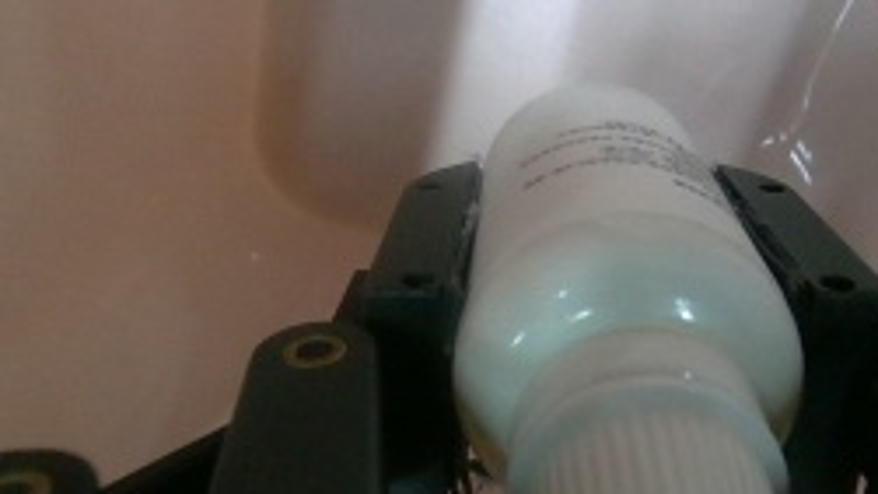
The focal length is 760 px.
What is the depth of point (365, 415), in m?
0.064
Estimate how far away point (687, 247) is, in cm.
7.1
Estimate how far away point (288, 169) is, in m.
0.159
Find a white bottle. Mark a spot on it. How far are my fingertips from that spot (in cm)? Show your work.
Where the fingertips would meet: at (576, 240), depth ≈ 11.2 cm
White bottle: at (627, 345), depth ≈ 6.6 cm
Ahead = object depth - fingertip depth = 6.6 - 11.2 = -4.6 cm
Right of the fingertips ≈ 0.1 cm
Down from the fingertips ≈ 0.6 cm
Distance = √(ahead² + right² + down²) = √((-4.6)² + 0.1² + 0.6²) = 4.6 cm
